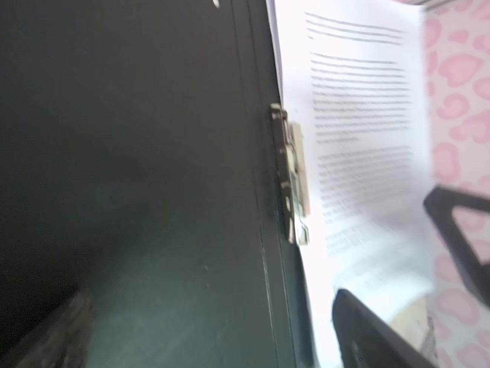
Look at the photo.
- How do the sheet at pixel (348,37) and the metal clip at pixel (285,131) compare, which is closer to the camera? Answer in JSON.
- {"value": "metal clip"}
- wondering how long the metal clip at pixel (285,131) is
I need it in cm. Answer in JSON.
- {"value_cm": 10.2}
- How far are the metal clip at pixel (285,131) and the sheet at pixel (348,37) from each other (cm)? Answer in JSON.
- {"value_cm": 15.6}
